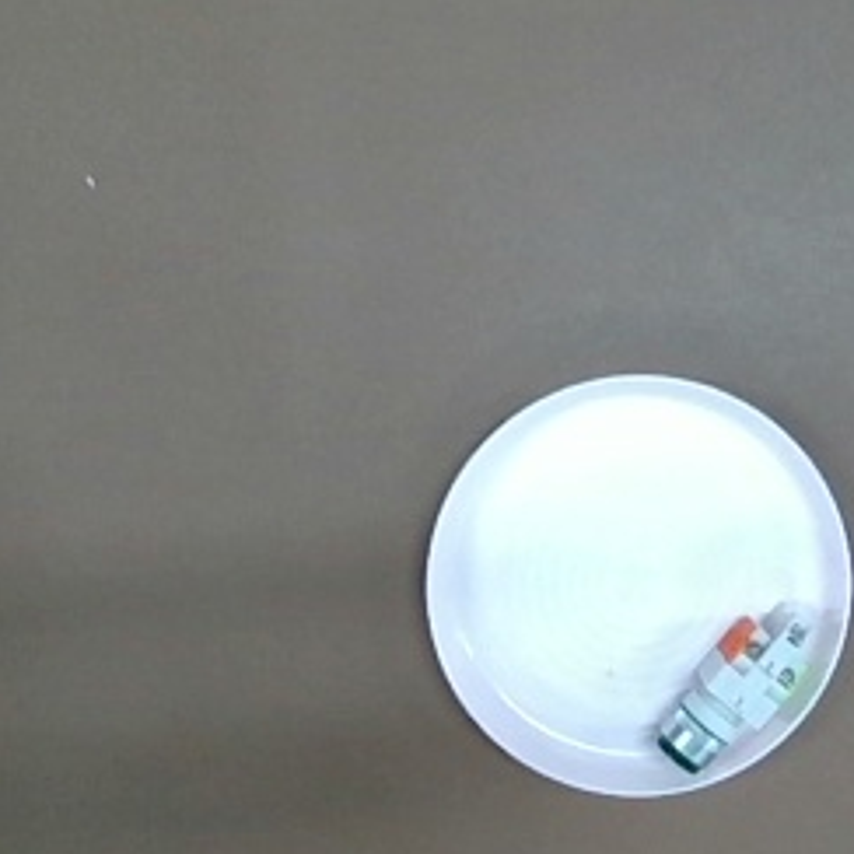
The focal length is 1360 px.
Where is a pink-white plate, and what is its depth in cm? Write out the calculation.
Position in the image: (586, 572)
Endpoints: (425, 586), (852, 586)
Size in the image = 852 - 425 = 427 px
Actual size ≈ 18.7 cm
Distance from the camera = focal length · actual size / size in the image = 1360 · 18.7 / 427 = 59.6 cm
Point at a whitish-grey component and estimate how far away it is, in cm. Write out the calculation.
Position in the image: (733, 691)
Endpoints: (668, 756), (807, 617)
Size in the image = √((807 - 668)² + (756 - 617)²) = 197 px
Actual size ≈ 8.6 cm
Distance from the camera = focal length · actual size / size in the image = 1360 · 8.6 / 197 = 59.4 cm
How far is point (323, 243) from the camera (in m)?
0.593
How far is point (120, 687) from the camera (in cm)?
61.0
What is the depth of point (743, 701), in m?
0.576
